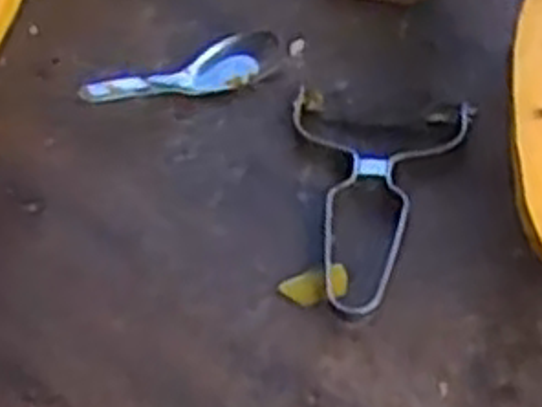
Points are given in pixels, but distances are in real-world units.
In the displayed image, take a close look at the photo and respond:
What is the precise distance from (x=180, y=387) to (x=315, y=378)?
64 mm

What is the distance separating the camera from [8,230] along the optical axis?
0.646 meters

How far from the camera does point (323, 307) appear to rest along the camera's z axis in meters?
0.599

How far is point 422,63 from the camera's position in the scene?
70.4 cm

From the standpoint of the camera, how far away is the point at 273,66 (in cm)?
71.1

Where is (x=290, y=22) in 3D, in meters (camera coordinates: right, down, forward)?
(0.012, -0.114, 0.755)

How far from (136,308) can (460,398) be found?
164 mm

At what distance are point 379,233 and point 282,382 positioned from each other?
9.7 cm

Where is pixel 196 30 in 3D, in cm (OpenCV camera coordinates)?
(-4.7, -11.0, 76.3)

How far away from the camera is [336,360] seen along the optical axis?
581 mm

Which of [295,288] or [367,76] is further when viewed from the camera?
[367,76]

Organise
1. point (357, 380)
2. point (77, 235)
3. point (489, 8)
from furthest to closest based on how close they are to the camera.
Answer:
point (489, 8)
point (77, 235)
point (357, 380)

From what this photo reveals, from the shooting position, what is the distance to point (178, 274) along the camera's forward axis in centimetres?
61.0

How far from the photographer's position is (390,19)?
746 mm

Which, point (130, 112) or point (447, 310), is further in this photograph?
point (130, 112)

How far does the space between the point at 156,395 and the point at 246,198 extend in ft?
0.422

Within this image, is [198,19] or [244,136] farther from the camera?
[198,19]

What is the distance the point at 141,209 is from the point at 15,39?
0.590 feet

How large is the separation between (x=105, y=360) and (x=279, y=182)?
0.465 ft

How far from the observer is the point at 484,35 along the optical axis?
28.91 inches

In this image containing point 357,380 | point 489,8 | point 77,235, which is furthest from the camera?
point 489,8

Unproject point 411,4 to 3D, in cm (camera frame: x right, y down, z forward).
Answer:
(8.7, -12.3, 74.1)

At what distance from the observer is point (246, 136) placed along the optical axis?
2.238 ft
